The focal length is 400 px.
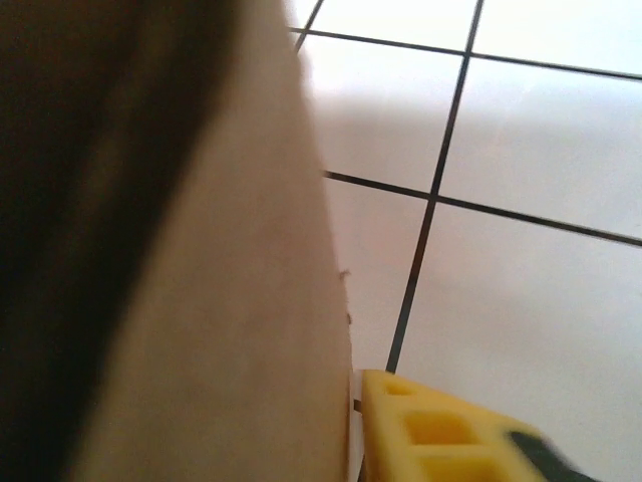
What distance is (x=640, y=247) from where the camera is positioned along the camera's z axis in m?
0.17

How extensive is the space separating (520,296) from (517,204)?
45 millimetres

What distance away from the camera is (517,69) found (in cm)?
21.9

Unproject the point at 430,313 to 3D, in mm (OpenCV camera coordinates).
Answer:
(46, 29, 166)

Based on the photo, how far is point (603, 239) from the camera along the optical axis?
0.17 meters

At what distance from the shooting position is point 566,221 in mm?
178

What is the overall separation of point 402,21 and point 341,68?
0.05 m

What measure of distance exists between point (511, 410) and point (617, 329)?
0.182 feet

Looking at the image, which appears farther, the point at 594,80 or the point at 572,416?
the point at 594,80

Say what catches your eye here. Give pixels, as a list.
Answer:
- blurred cardboard (232, 332)

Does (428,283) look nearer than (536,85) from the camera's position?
Yes

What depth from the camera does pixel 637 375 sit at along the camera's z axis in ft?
0.49

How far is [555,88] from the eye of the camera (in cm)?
21.1

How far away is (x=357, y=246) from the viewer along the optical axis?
0.599 feet

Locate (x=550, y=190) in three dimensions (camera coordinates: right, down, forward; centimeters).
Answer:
(10.8, -2.6, 18.5)

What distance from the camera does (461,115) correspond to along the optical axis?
0.21m

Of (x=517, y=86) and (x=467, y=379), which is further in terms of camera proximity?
(x=517, y=86)

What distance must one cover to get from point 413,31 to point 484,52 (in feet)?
0.14
